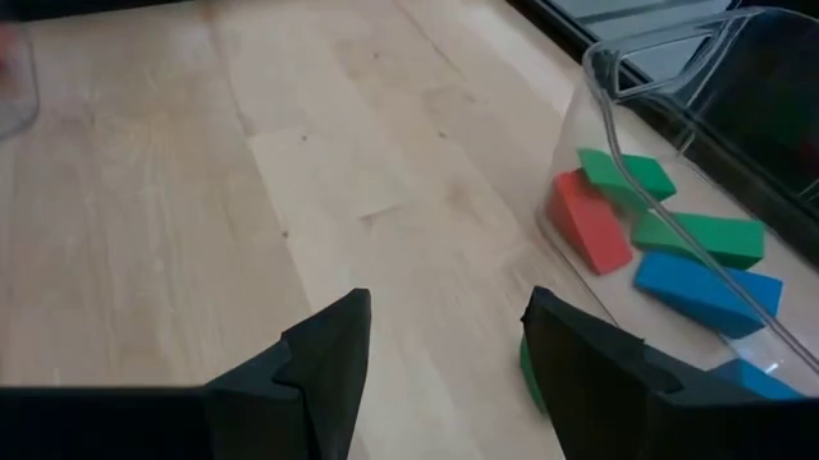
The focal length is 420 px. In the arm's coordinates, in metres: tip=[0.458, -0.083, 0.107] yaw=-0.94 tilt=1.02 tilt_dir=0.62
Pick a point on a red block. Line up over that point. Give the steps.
Red block: pixel (579, 208)
Where the gripper would land: (430, 416)
Gap right in the picture ≈ 0.092 m
Gap up in the picture ≈ 0.115 m
Picture right, in the arm's axes = (cos(yaw), sin(yaw)) = (cos(-0.94), sin(-0.94)) = (0.590, -0.808)
Picture up, in the arm's axes = (-sin(yaw), cos(yaw)) = (0.808, 0.590)
Move = gap right × picture right + gap up × picture up = 0.092 × (0.590, -0.808) + 0.115 × (0.808, 0.590) = (0.147, -0.006) m
Target = tip + move = (0.458, -0.083) + (0.147, -0.006) = (0.605, -0.089) m
Distance to move = √(0.147² + (-0.006)²) = 0.147 m
Lined up to begin with (within 0.02 m)? 0.147 ≥ 0.02, so no
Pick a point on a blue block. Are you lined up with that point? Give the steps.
Blue block: pixel (675, 279)
Where the gripper would land: (430, 416)
Gap right in the picture ≈ 0.143 m
Gap up in the picture ≈ 0.074 m
Picture right, in the arm's axes = (cos(yaw), sin(yaw)) = (cos(-0.94), sin(-0.94)) = (0.590, -0.808)
Picture up, in the arm's axes = (-sin(yaw), cos(yaw)) = (0.808, 0.590)
Move = gap right × picture right + gap up × picture up = 0.143 × (0.590, -0.808) + 0.074 × (0.808, 0.590) = (0.144, -0.072) m
Target = tip + move = (0.458, -0.083) + (0.144, -0.072) = (0.602, -0.155) m
Distance to move = √(0.144² + (-0.072)²) = 0.161 m
Lined up (within 0.02 m)? 0.161 ≥ 0.02, so no
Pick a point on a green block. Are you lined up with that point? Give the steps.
Green block: pixel (730, 237)
Where the gripper would land: (430, 416)
Gap right in the picture ≈ 0.178 m
Gap up in the picture ≈ 0.095 m
Picture right, in the arm's axes = (cos(yaw), sin(yaw)) = (cos(-0.94), sin(-0.94)) = (0.590, -0.808)
Picture up, in the arm's axes = (-sin(yaw), cos(yaw)) = (0.808, 0.590)
Move = gap right × picture right + gap up × picture up = 0.178 × (0.590, -0.808) + 0.095 × (0.808, 0.590) = (0.182, -0.088) m
Target = tip + move = (0.458, -0.083) + (0.182, -0.088) = (0.640, -0.171) m
Distance to move = √(0.182² + (-0.088)²) = 0.202 m
Lined up (within 0.02 m)? 0.202 ≥ 0.02, so no
